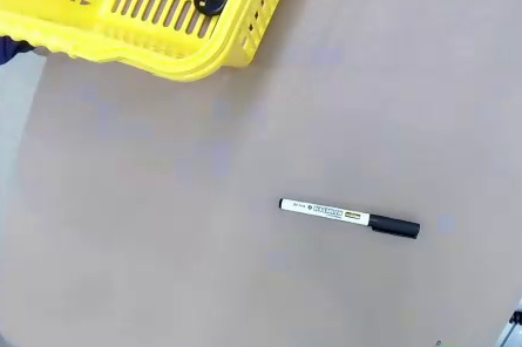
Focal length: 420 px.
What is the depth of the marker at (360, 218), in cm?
40.8
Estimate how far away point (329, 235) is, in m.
0.416
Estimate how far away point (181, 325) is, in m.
0.459
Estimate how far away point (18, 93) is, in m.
1.366
